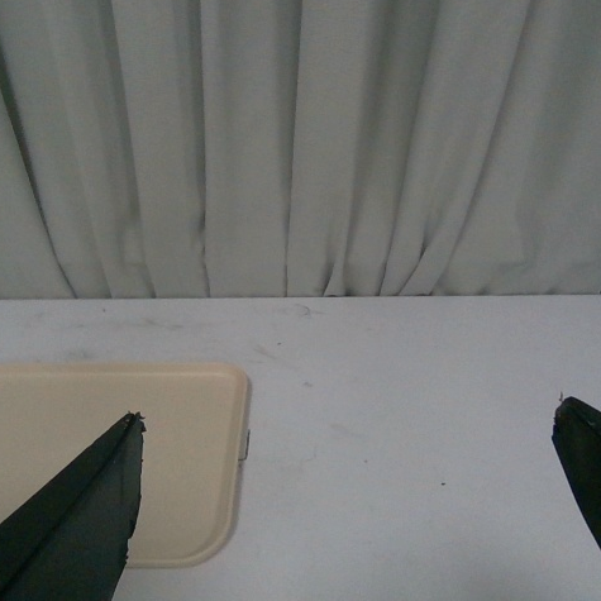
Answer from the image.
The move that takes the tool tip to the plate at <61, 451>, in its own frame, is 210 millimetres to the left, 267 millimetres down and 243 millimetres forward.
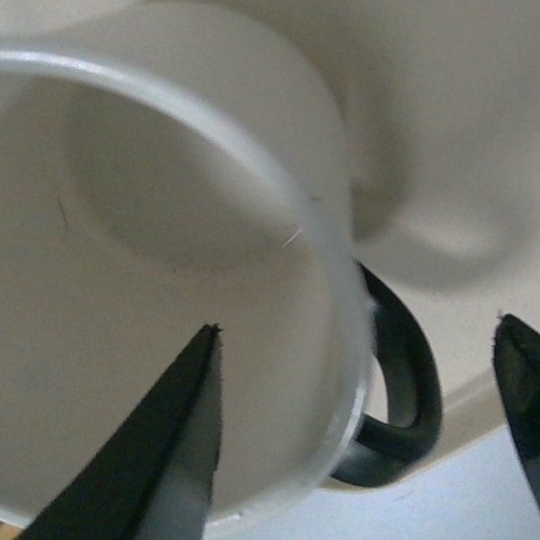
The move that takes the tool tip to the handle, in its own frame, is 18 millimetres to the right, 27 millimetres down and 12 millimetres forward.
